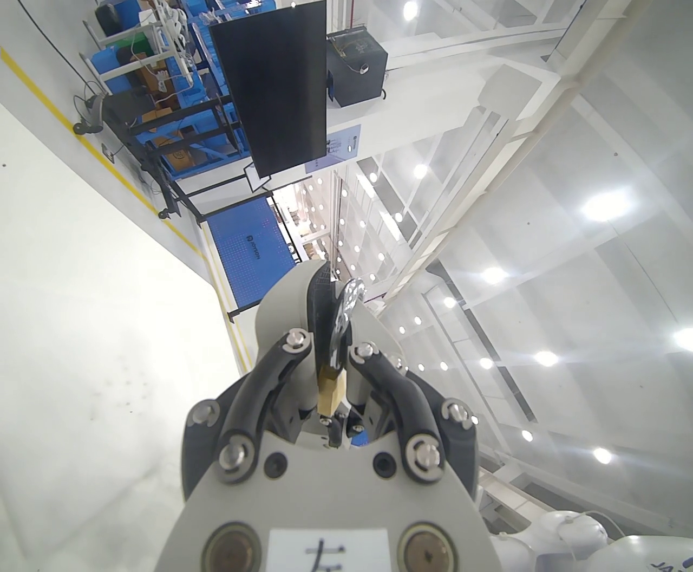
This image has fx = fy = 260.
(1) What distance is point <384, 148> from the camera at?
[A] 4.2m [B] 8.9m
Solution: [A]
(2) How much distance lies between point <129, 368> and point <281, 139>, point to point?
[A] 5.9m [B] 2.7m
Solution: [B]
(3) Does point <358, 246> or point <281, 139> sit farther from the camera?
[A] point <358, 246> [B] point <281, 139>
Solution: [A]
